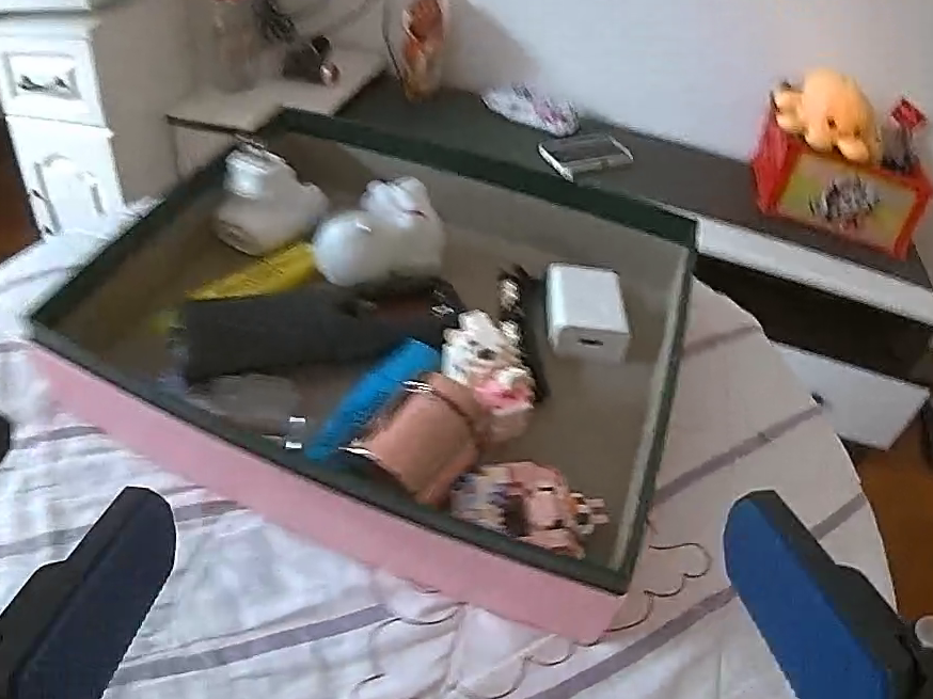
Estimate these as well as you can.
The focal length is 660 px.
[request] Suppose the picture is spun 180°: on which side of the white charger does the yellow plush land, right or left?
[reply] left
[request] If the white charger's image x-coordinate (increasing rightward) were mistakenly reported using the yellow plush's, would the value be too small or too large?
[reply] too large
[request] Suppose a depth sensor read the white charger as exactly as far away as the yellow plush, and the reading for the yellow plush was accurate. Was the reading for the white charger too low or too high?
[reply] too high
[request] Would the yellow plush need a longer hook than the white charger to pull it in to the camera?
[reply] yes
